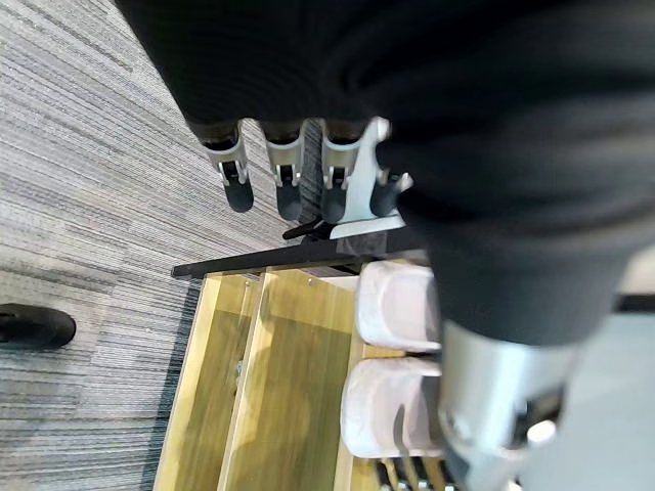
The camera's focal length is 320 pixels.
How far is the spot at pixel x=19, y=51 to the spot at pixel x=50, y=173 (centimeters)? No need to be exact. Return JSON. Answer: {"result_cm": 19}
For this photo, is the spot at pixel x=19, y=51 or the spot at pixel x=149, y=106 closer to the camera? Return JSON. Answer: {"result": "spot at pixel x=19, y=51"}
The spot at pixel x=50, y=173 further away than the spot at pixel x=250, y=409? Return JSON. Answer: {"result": true}
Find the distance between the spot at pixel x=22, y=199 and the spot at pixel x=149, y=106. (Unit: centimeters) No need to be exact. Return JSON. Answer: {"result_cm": 27}
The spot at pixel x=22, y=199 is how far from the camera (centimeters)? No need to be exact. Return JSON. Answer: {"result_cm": 47}
